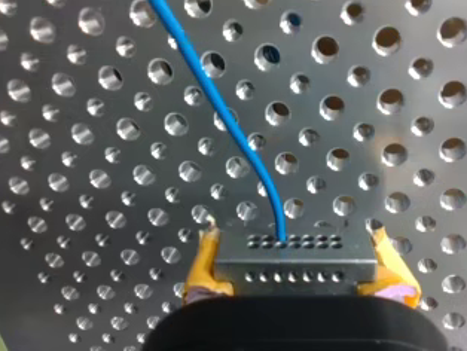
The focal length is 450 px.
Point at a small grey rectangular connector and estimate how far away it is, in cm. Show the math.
Position in the image: (317, 265)
Edges: (216, 261), (375, 261)
Apparent size = 375 − 216 = 159 px
Actual size ≈ 4.0 cm
Distance = focal length × actual size / apparent size = 450 × 4.0 / 159 = 11.3 cm
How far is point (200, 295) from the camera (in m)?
0.11
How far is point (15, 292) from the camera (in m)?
0.23
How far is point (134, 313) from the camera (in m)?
0.22
